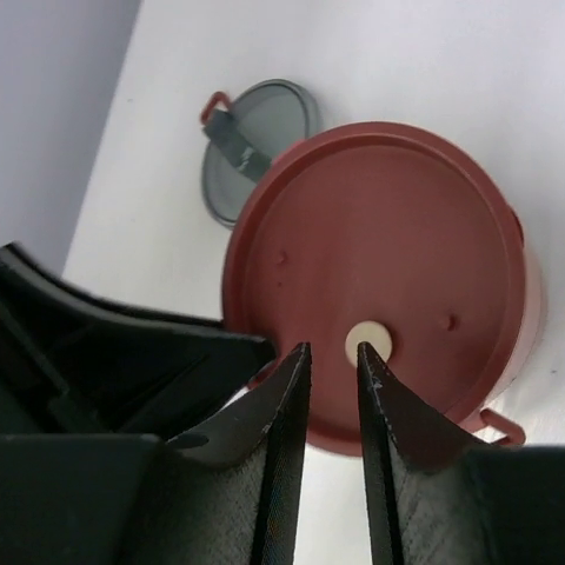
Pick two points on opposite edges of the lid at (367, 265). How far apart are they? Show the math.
Actual size ≈ 14.1 cm
Edges: (287, 155), (474, 412)
Apparent size = √((474 − 287)² + (412 − 155)²) = 318 px
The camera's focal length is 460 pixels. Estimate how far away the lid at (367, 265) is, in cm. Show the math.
Distance from the camera = focal length × actual size ÷ apparent size = 460 × 14.1 ÷ 318 = 20.4 cm
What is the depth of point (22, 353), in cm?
15.1
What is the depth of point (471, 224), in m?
0.187
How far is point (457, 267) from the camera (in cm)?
18.9
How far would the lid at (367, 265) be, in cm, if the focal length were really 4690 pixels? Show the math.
Distance from the camera = focal length × actual size ÷ apparent size = 4690 × 14.1 ÷ 318 = 208.0 cm
